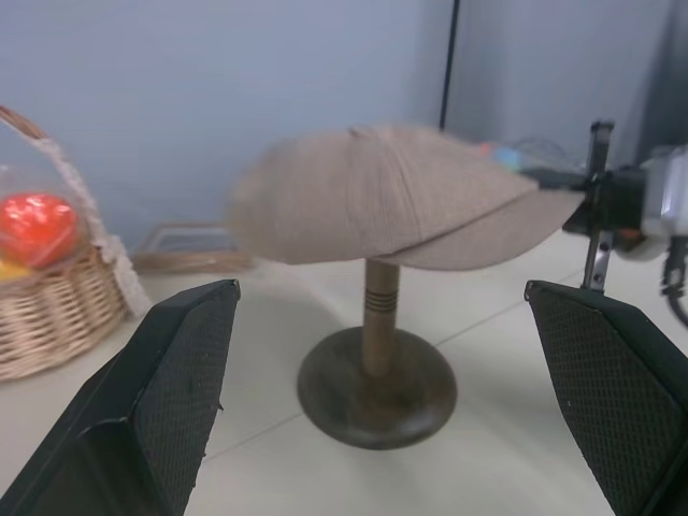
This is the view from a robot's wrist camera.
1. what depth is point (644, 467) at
2.5 inches
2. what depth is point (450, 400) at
14.6 inches
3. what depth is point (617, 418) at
2.8 inches
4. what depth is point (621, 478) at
2.7 inches
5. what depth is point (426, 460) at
13.1 inches
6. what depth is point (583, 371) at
3.1 inches
